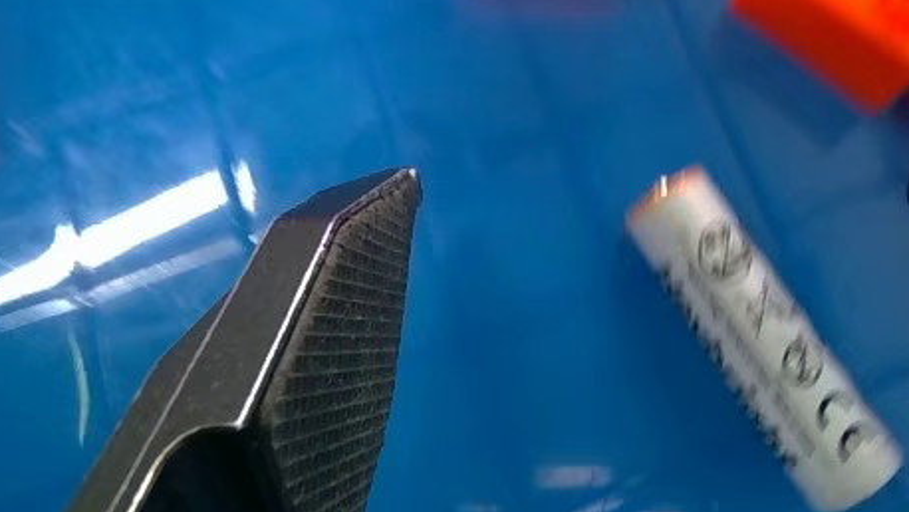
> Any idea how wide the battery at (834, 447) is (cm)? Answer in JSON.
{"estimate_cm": 1.4}
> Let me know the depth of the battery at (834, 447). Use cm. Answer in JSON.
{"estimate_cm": 10.3}
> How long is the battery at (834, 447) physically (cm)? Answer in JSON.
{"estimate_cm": 4.9}
